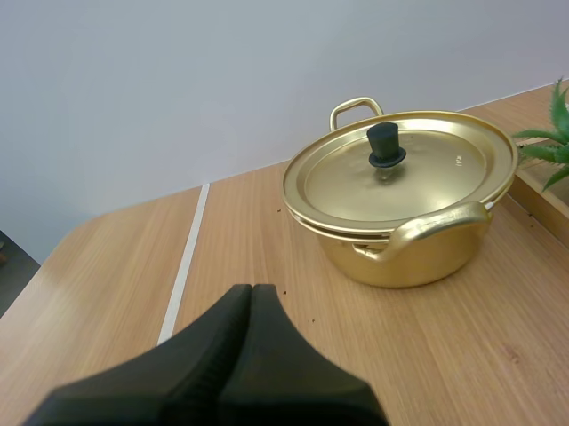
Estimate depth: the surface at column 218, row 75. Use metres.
Looks like 0.407 metres.

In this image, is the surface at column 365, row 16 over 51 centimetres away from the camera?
no

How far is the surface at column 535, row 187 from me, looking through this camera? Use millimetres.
It's about 266 millimetres away.

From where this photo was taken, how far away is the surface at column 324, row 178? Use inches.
Depth: 10.9 inches.

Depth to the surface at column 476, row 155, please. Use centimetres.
24.3 centimetres or so.

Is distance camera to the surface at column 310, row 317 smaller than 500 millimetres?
yes

